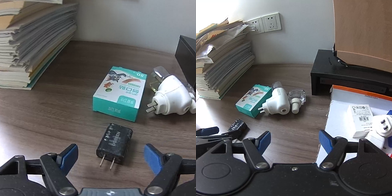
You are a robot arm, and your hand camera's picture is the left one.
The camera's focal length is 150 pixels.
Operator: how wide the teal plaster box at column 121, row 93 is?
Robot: Roughly 7.0 cm
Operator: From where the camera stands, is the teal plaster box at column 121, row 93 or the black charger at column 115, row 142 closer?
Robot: The black charger
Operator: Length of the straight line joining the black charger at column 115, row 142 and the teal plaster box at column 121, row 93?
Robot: Roughly 8.3 cm
